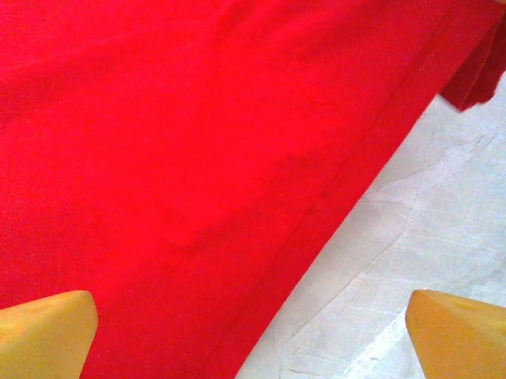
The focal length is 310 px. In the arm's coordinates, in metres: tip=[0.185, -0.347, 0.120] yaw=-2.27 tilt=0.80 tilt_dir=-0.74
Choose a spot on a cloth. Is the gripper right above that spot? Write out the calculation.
Cloth: at (197, 158)
Where the gripper would land: (244, 305)
Error right in the image ≈ -0.030 m
Error up in the image ≈ 0.091 m
Image right, in the arm's axes = (cos(yaw), sin(yaw)) = (cos(-2.27), sin(-2.27)) = (-0.644, -0.765)
Image up, in the arm's axes = (-sin(yaw), cos(yaw)) = (0.765, -0.644)
Move = error right × image right + error up × image up = -0.030 × (-0.644, -0.765) + 0.091 × (0.765, -0.644) = (0.089, -0.036) m
Target = tip + move = (0.185, -0.347) + (0.089, -0.036) = (0.274, -0.383) m
Length of the move = √(0.089² + (-0.036)²) = 0.096 m
Lined up (within 0.02 m)? 0.096 ≥ 0.02, so no
